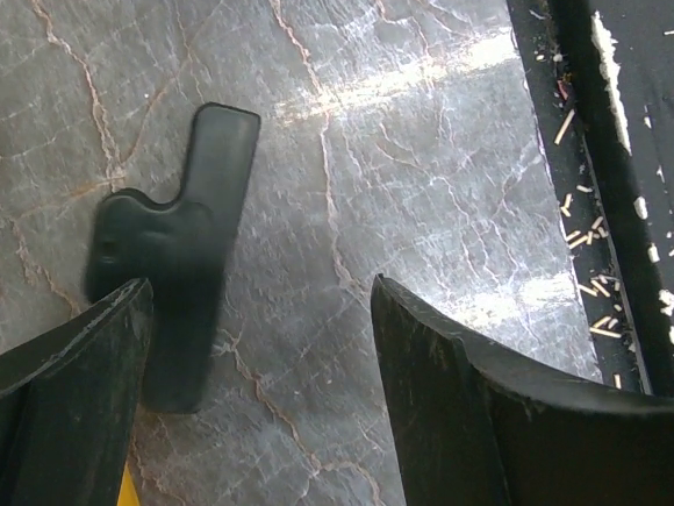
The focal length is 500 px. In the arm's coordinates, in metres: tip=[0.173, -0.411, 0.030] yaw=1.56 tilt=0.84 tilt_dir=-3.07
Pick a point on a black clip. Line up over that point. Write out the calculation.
Black clip: pixel (163, 243)
Where the gripper would land: (268, 281)
Offset right in the picture ≈ -0.035 m
Offset up in the picture ≈ 0.013 m
Picture right, in the arm's axes = (cos(yaw), sin(yaw)) = (cos(1.56), sin(1.56)) = (0.011, 1.000)
Picture up, in the arm's axes = (-sin(yaw), cos(yaw)) = (-1.000, 0.011)
Move = offset right × picture right + offset up × picture up = -0.035 × (0.011, 1.000) + 0.013 × (-1.000, 0.011) = (-0.013, -0.035) m
Goal = tip + move = (0.173, -0.411) + (-0.013, -0.035) = (0.160, -0.446) m
Length of the move = √((-0.013)² + (-0.035)²) = 0.037 m
Already lined up (within 0.02 m)? 0.037 ≥ 0.02, so no
